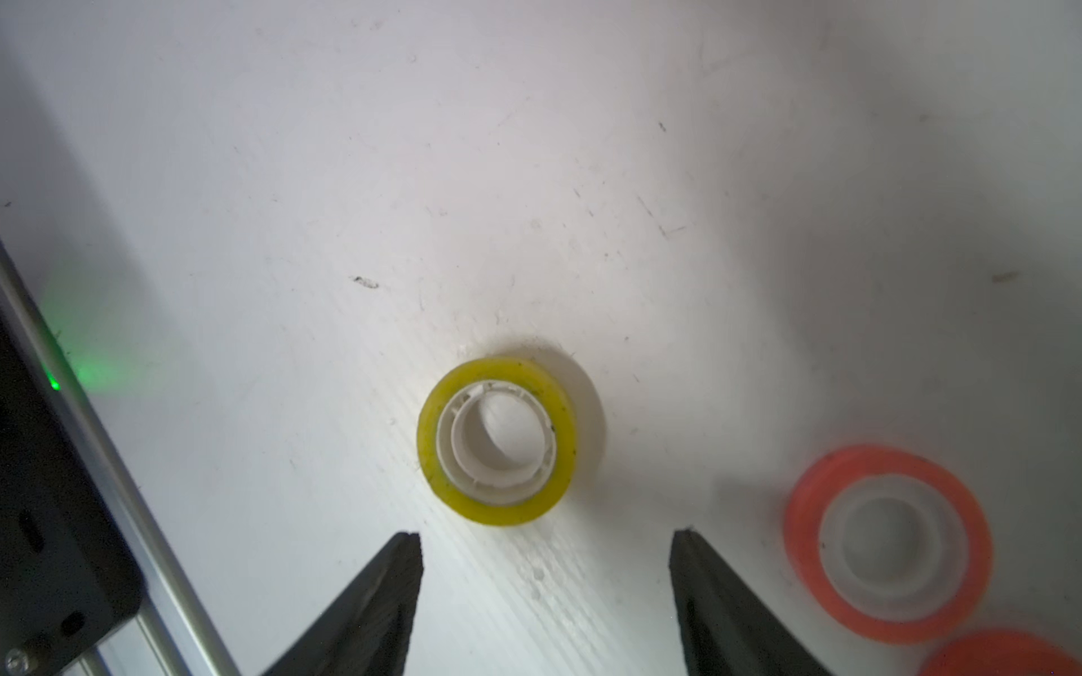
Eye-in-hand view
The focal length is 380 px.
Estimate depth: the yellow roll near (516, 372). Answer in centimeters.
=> about 11.0 cm
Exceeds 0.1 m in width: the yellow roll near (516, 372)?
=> nope
